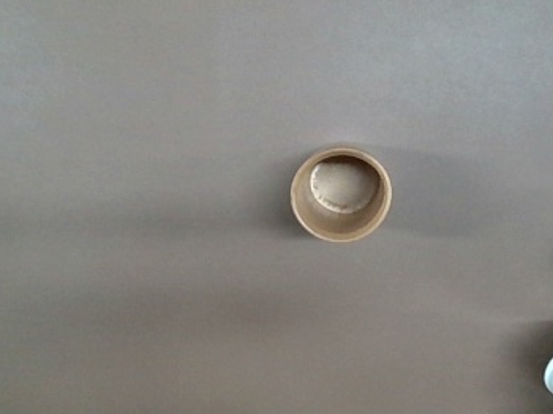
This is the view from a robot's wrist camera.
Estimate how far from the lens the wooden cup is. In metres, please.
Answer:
0.605 m, roughly.
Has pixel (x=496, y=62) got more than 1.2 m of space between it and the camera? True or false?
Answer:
False
